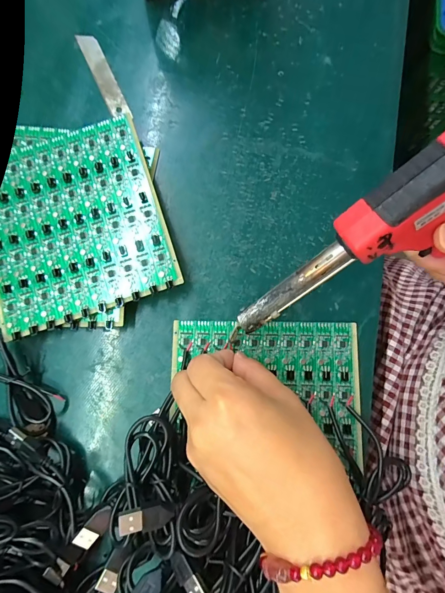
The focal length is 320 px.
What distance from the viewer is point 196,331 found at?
0.256 m

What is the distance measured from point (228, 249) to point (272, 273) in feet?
0.138

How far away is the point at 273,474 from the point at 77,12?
42.3 cm

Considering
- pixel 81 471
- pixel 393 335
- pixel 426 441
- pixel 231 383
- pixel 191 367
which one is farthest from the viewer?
pixel 393 335

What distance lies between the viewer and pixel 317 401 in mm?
242

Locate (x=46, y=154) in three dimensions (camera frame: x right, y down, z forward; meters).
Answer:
(-0.147, -0.118, 0.267)

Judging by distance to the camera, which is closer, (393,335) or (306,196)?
(306,196)

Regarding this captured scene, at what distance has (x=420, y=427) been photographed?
28.8 centimetres

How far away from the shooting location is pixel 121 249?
251mm

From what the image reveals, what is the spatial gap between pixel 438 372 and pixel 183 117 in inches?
12.92

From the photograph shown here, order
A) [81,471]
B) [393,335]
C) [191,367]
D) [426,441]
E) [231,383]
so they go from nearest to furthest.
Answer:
[231,383]
[191,367]
[81,471]
[426,441]
[393,335]

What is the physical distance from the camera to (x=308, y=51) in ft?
0.966

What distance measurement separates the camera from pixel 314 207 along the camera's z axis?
27.0 centimetres

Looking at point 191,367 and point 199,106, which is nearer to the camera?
point 191,367

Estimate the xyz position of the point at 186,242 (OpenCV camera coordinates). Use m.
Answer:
(-0.030, -0.046, 0.271)

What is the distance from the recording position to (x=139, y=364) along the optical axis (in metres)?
0.256

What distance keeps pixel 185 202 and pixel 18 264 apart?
0.143 meters

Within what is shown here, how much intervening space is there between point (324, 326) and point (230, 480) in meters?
0.134

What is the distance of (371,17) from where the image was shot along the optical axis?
11.48 inches

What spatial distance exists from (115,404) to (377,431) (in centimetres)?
24.5

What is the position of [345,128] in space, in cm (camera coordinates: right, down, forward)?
(10.8, -14.7, 28.1)

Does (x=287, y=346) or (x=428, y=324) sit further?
(x=428, y=324)

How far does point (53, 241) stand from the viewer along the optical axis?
255 mm
